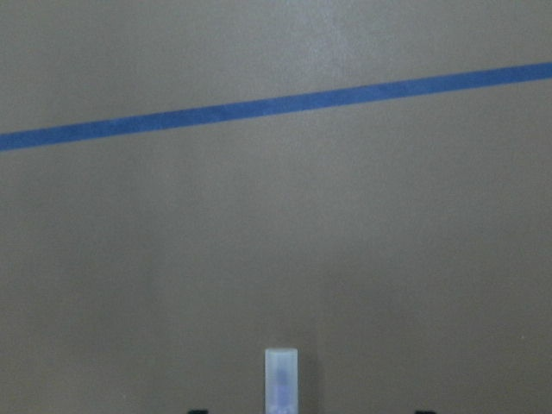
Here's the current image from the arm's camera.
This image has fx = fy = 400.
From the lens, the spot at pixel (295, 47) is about 22.7 centimeters away.
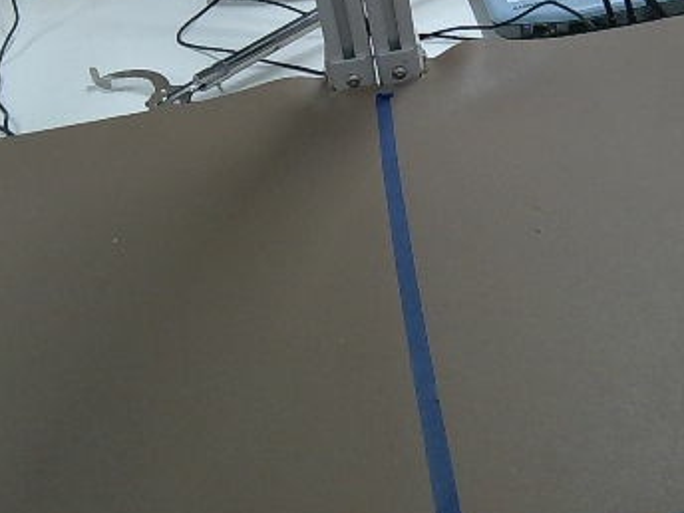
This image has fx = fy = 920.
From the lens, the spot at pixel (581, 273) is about 46.3 centimeters away.
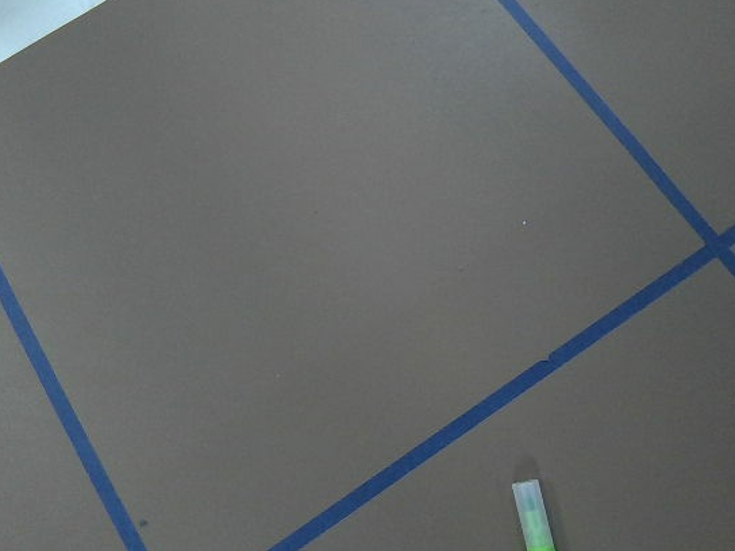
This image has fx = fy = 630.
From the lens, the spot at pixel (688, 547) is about 35.5 centimeters away.
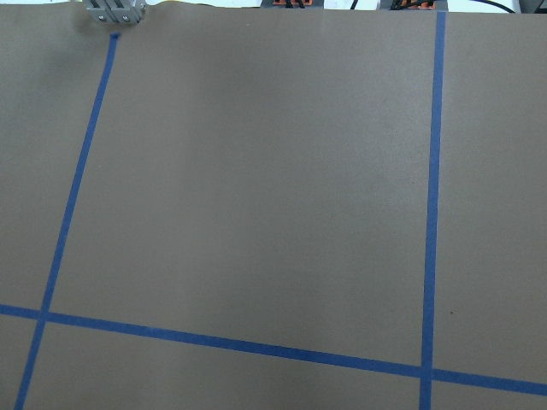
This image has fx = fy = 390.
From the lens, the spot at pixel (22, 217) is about 45.7 centimeters away.
